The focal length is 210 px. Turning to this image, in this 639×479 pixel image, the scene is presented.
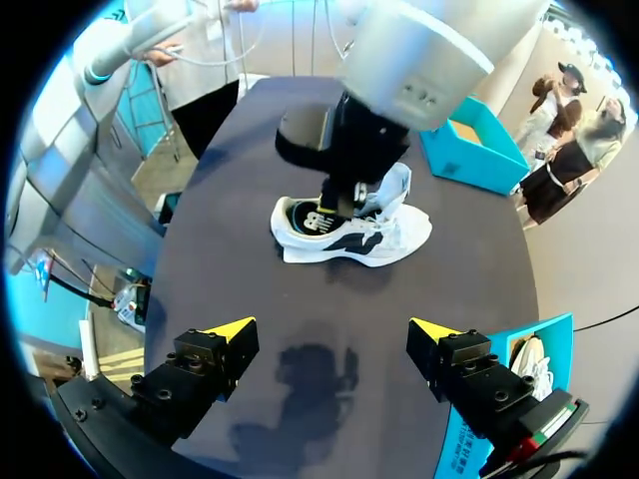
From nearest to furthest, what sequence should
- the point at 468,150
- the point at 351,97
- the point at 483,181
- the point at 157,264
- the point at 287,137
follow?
the point at 351,97, the point at 287,137, the point at 157,264, the point at 468,150, the point at 483,181

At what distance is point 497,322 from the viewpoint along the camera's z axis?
1.128 ft

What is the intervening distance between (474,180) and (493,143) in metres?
0.263

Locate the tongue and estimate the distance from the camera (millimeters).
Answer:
(392, 191), 298 millimeters

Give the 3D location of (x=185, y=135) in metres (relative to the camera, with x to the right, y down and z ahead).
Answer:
(-0.742, -0.555, 0.753)

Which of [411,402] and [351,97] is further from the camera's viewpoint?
[411,402]

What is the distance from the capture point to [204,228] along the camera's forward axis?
392 millimetres

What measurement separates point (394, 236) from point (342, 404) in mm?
305

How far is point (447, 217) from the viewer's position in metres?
0.441

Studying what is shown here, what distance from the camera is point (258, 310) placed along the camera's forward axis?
0.338 metres

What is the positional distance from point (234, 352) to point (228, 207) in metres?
0.411

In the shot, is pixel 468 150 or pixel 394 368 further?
pixel 468 150

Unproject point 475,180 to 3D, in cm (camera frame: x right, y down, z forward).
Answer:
(40.0, -18.4, 47.1)

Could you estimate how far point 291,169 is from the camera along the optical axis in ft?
1.526

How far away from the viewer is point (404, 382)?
0.299 m

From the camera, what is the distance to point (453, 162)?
0.432m

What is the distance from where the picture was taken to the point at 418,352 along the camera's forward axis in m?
0.086

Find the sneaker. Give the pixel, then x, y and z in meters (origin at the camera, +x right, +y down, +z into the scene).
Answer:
(384, 239), at (0.087, -0.010, 0.347)

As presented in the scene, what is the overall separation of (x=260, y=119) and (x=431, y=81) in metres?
0.627
